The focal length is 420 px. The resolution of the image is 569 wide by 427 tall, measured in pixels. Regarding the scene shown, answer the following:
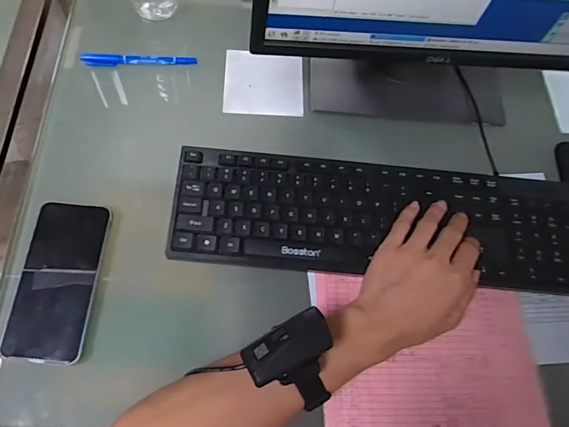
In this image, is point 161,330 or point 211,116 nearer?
point 161,330

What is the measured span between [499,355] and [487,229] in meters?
0.126

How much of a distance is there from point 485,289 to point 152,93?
591 millimetres

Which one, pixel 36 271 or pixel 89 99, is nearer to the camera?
pixel 36 271

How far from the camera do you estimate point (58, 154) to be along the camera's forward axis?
466mm

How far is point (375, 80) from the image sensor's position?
53.1 centimetres

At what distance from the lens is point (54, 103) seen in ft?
1.545

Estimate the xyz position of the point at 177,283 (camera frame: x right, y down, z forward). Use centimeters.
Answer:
(-13.2, 8.7, 50.2)

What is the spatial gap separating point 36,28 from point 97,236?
30.7cm

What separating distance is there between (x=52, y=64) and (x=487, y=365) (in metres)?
0.593

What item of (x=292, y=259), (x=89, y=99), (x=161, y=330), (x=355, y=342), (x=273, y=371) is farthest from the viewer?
(x=89, y=99)

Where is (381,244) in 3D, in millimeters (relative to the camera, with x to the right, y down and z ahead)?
(96, 31, 428)

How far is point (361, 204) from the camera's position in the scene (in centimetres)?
44.8

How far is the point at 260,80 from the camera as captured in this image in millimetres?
693

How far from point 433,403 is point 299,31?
381mm

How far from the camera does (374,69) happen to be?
52.2 cm

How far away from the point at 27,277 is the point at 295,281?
0.268m

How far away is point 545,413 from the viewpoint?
0.415 meters

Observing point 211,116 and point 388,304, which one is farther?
point 211,116

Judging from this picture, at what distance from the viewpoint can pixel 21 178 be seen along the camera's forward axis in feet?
1.419

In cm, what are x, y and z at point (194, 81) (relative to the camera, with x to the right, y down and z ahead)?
(-15.5, -22.6, 70.4)

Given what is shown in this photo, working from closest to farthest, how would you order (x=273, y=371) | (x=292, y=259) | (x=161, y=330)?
(x=273, y=371) → (x=292, y=259) → (x=161, y=330)

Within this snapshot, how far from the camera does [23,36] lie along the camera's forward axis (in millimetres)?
502
